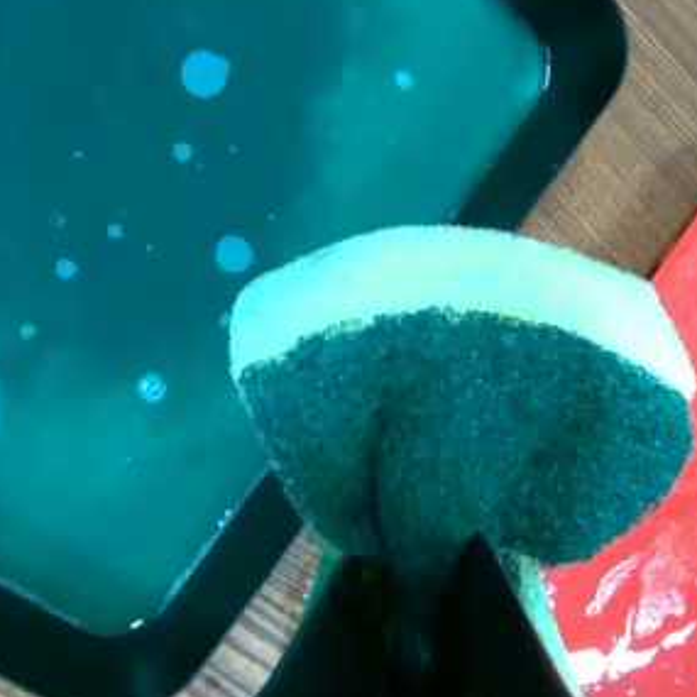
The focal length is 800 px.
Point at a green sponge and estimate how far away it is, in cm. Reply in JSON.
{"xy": [460, 368], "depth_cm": 7.6}
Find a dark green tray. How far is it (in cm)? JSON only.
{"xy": [6, 500], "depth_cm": 23.2}
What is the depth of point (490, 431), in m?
0.080
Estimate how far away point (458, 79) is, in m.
0.282
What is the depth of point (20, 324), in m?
0.231
